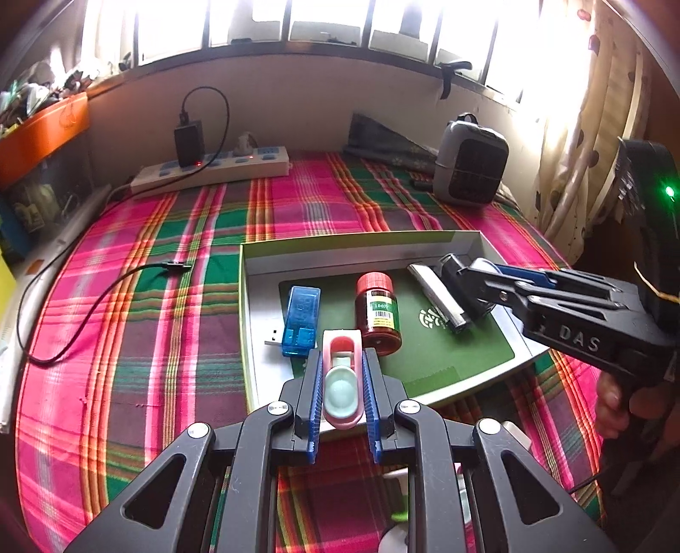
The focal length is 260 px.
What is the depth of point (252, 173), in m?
0.344
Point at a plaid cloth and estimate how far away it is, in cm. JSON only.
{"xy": [128, 340], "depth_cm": 16.0}
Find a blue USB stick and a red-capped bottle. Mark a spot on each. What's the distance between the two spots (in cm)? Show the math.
Blue USB stick: at (301, 321), depth ≈ 17.6 cm
Red-capped bottle: at (377, 313), depth ≈ 16.9 cm
Offset in the image plane ≈ 5.1 cm
Depth offset = 17.6 - 16.9 = 0.7 cm
Distance = √(offset in the image plane² + depth offset²) = √(5.1² + 0.7²) = 5.1 cm
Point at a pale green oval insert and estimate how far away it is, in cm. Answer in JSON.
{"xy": [341, 383], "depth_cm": 10.3}
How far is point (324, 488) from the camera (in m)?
0.120
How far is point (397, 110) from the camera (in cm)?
41.2
